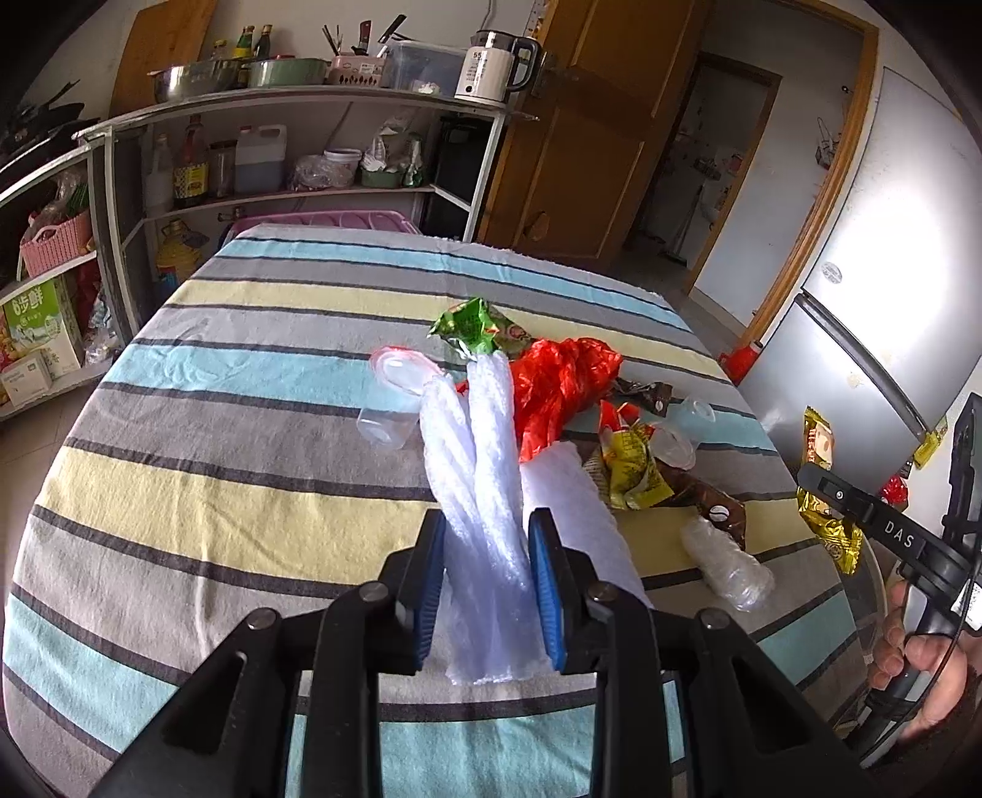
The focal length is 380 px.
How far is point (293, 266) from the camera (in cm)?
30.9
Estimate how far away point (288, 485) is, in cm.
16.3
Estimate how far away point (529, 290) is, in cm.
37.8
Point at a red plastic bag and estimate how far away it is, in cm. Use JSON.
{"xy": [560, 378], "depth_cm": 20.6}
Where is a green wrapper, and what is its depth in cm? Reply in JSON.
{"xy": [475, 328], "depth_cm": 24.7}
